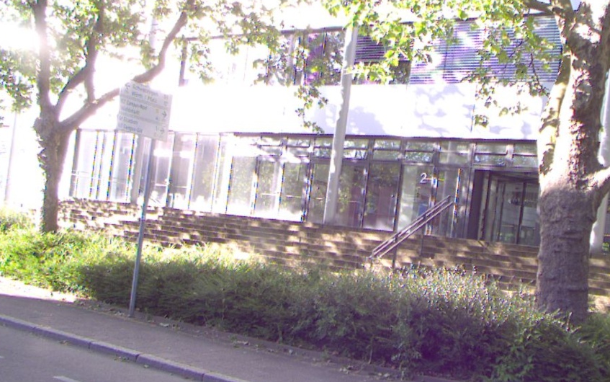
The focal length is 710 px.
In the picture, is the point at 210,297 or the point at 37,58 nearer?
the point at 210,297

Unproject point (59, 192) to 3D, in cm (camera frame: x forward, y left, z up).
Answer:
(1440, 484, -6)

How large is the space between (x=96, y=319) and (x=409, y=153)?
1497 cm

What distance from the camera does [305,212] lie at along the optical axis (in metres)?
26.0

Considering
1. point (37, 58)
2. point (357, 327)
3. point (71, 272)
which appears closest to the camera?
point (357, 327)

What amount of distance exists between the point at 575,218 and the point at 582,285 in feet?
2.56

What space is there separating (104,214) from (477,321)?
18411mm

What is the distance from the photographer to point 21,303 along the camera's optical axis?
11.9 m

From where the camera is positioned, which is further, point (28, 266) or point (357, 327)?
point (28, 266)

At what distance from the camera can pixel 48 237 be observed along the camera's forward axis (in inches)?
548

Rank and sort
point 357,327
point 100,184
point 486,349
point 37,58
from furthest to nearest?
point 100,184, point 37,58, point 357,327, point 486,349

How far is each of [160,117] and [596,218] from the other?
6.76 meters

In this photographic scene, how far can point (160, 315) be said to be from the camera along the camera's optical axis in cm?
1141

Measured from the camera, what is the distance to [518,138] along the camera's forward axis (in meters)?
21.5

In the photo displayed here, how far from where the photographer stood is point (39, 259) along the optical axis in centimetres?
1340

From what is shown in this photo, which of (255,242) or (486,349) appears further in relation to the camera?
(255,242)

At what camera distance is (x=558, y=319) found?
8294 millimetres

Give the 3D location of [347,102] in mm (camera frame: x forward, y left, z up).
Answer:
(20742, -1255, 2417)

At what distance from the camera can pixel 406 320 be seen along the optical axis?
893 cm

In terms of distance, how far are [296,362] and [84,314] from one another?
3943mm

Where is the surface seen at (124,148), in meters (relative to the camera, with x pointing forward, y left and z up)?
(36.12, 8.88, 1.99)

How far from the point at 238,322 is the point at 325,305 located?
5.27 feet

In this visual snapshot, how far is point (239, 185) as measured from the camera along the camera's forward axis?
28.8m
